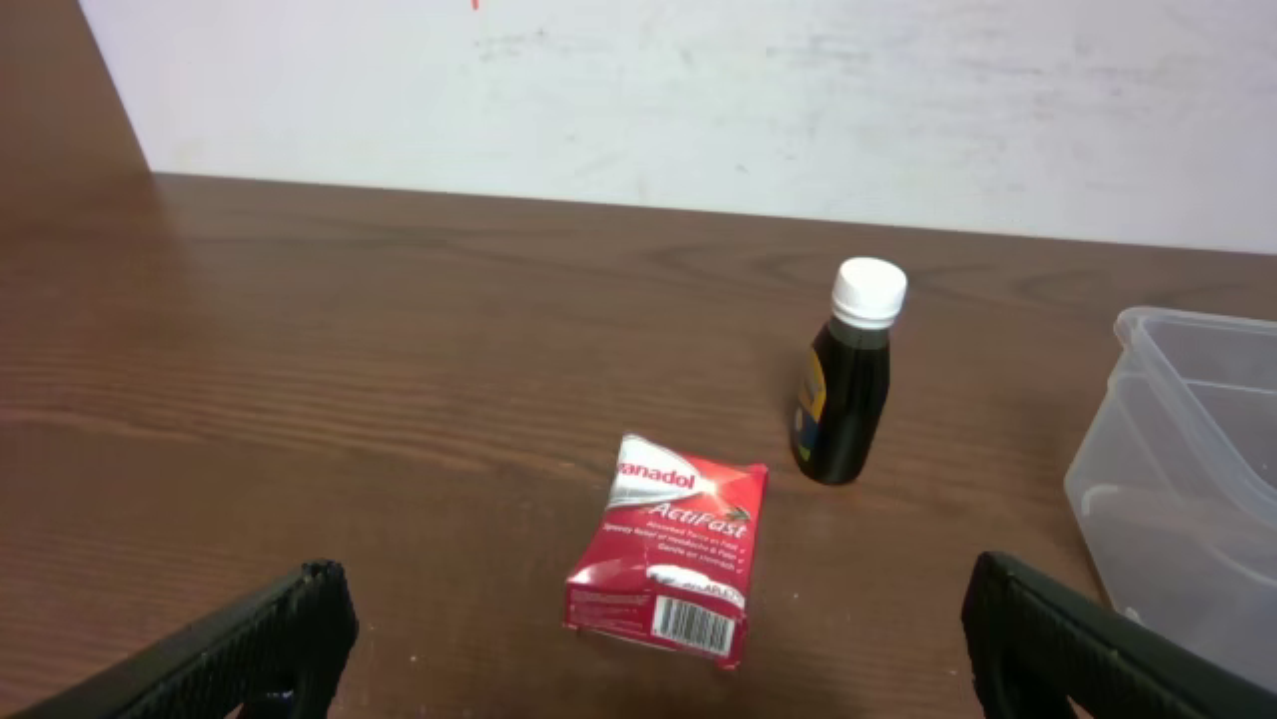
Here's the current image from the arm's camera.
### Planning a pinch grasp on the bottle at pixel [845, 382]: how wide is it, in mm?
It's about 36 mm across.

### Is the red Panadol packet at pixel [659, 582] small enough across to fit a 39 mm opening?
no

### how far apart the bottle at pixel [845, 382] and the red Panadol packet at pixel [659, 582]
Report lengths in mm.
I get 122 mm.

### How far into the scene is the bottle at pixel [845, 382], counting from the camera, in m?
The depth is 0.290 m.

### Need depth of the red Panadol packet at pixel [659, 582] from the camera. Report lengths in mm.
It's 241 mm away.

